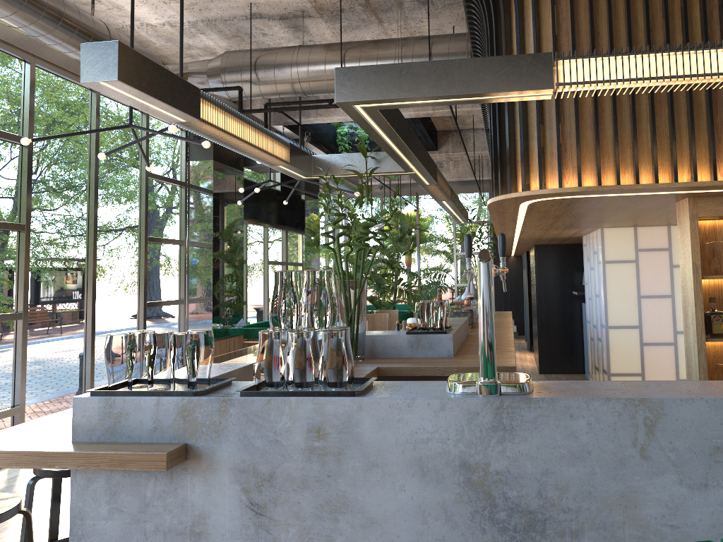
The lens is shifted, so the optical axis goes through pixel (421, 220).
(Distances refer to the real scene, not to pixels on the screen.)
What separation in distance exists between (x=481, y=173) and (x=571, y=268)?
20.4 feet

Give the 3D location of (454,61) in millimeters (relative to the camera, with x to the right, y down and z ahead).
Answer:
(133, -646, 2543)

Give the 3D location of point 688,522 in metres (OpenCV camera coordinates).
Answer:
(0.80, 0.90, 1.87)

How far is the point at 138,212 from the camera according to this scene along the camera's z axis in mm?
7724

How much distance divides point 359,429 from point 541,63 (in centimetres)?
154

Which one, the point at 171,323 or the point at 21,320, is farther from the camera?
the point at 171,323

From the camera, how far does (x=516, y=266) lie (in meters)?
16.0

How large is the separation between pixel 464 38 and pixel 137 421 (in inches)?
198

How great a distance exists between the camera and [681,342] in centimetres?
616

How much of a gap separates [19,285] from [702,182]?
5.81 metres

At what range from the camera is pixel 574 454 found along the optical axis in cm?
193

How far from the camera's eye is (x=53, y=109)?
20.8ft

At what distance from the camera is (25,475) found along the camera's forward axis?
5254 mm

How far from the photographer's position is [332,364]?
2.09 meters

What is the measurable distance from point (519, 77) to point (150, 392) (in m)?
1.79

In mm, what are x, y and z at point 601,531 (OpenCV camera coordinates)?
(548, 941, 1897)

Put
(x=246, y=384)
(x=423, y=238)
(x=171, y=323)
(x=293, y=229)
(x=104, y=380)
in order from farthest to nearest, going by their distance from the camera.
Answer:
(x=423, y=238) > (x=293, y=229) > (x=171, y=323) > (x=104, y=380) > (x=246, y=384)

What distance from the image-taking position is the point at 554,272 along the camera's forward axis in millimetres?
9887

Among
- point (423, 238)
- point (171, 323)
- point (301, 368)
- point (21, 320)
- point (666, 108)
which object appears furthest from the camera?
point (423, 238)

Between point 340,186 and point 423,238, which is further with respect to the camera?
point 423,238

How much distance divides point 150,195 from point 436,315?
531cm

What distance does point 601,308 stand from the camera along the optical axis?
257 inches
